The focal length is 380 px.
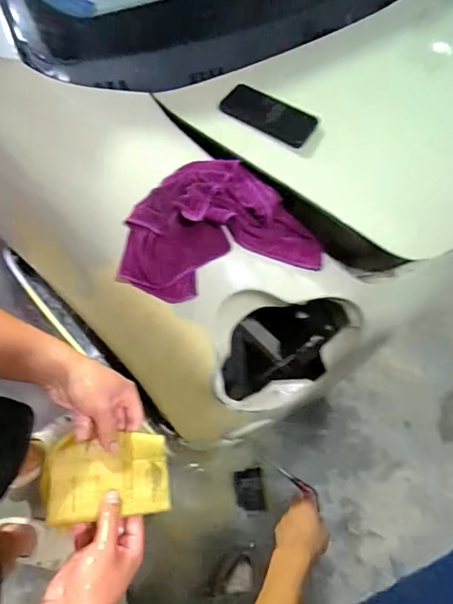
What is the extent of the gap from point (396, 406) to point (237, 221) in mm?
1173

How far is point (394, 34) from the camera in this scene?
91.9 centimetres

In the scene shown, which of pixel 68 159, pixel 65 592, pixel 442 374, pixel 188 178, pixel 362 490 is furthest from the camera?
pixel 442 374

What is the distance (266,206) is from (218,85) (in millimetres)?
275

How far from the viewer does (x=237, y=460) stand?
1.274 m

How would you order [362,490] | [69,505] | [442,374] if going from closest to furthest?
1. [69,505]
2. [362,490]
3. [442,374]

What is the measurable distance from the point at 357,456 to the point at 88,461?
1101 millimetres

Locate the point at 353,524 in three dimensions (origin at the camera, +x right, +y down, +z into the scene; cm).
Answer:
(40.2, 70.8, 122.0)

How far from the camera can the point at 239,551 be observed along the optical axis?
1099 mm

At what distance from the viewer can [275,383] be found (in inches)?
31.22

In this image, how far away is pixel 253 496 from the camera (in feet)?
3.973

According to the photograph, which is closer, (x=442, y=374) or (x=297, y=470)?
(x=297, y=470)

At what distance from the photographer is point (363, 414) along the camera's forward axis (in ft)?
4.531

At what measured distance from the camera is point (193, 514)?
3.879 ft

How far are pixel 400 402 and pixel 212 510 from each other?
2.533 ft

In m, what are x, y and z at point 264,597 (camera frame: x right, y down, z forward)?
(0.050, 0.386, 0.501)

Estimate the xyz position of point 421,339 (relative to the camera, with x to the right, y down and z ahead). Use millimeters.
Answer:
(767, 148, 1513)

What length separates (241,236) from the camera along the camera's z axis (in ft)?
1.804

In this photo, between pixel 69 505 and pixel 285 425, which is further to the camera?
pixel 285 425

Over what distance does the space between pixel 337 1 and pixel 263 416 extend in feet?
3.318

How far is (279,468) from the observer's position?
1258 millimetres

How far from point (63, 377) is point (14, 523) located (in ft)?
2.788

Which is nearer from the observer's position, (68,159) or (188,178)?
(188,178)
